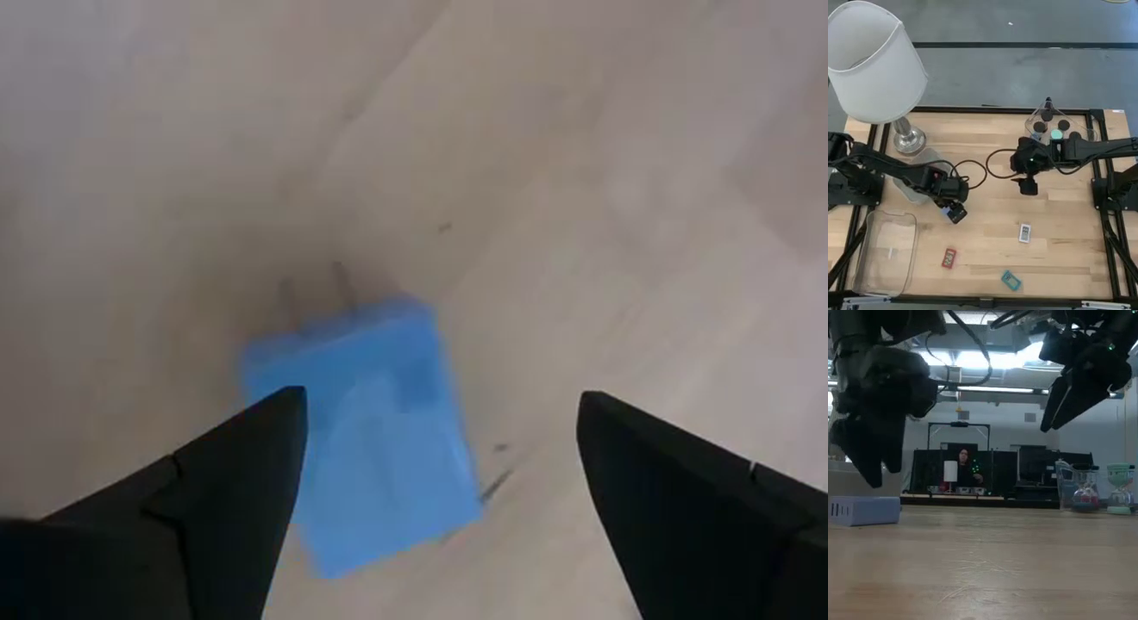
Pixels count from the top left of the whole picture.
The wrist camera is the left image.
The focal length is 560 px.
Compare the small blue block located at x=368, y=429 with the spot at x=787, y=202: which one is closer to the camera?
The small blue block located at x=368, y=429
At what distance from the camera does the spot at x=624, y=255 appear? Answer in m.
0.166 m
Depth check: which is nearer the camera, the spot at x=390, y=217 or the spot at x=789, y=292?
The spot at x=390, y=217
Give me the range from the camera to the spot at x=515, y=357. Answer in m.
0.161 m
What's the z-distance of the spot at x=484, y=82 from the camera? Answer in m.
0.146 m
